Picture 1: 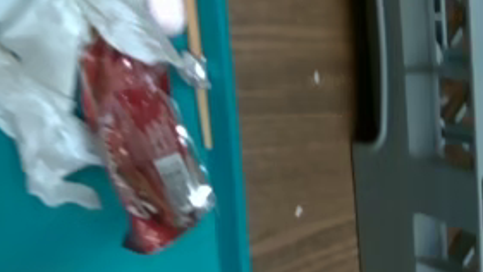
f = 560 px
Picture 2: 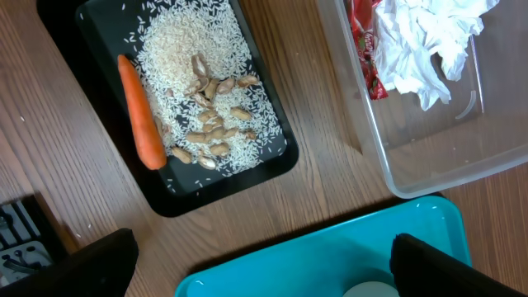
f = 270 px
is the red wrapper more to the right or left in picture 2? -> Right
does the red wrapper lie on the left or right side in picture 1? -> Left
